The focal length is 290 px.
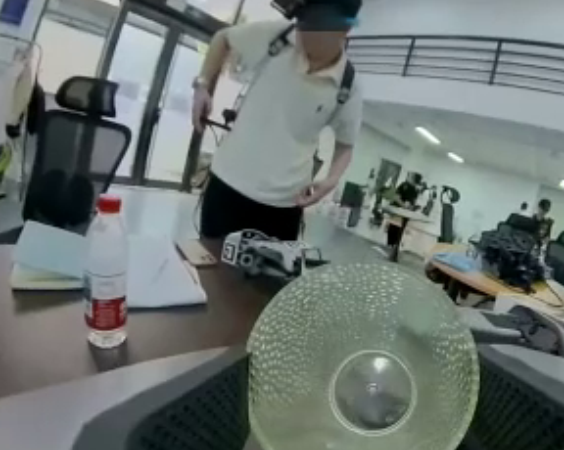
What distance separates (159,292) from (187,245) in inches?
10.49

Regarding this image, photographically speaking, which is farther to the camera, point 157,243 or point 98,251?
point 157,243

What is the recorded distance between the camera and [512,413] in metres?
0.05

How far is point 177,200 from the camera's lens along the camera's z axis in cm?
414.6

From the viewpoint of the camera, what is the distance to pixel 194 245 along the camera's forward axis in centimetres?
85.8

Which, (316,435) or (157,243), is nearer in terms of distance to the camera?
(316,435)

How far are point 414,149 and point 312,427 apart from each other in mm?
6253

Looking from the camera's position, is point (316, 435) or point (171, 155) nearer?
point (316, 435)

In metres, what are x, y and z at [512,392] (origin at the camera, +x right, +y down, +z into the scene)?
(0.054, 0.044, 0.054)

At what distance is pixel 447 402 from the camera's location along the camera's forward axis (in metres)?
0.07

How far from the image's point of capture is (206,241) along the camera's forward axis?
916 mm

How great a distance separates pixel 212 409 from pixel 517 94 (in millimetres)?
4569

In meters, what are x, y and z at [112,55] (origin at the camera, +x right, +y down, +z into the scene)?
(-2.196, -2.009, 3.280)

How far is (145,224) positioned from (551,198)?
5980 mm

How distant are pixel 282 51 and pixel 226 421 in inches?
38.43

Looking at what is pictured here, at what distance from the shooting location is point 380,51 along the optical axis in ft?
14.50

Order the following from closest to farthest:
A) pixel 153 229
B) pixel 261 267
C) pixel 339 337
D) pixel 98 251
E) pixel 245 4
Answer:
pixel 339 337
pixel 98 251
pixel 261 267
pixel 153 229
pixel 245 4

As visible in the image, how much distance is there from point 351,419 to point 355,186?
608.0 cm

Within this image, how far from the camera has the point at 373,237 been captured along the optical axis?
504.3 centimetres

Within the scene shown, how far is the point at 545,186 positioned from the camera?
377.0cm

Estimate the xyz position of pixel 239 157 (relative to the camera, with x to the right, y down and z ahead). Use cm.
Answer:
(-14.3, -22.1, 98.2)

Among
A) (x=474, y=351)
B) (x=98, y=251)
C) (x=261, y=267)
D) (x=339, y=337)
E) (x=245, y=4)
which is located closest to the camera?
(x=474, y=351)

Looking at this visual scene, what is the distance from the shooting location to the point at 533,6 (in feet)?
8.38
